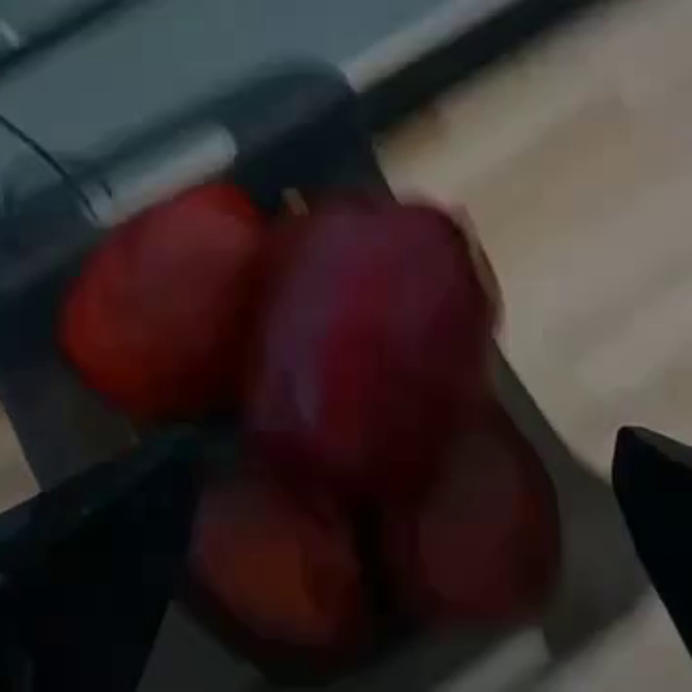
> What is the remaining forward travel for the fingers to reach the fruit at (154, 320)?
8.6 cm
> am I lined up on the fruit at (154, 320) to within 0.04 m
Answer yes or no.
no
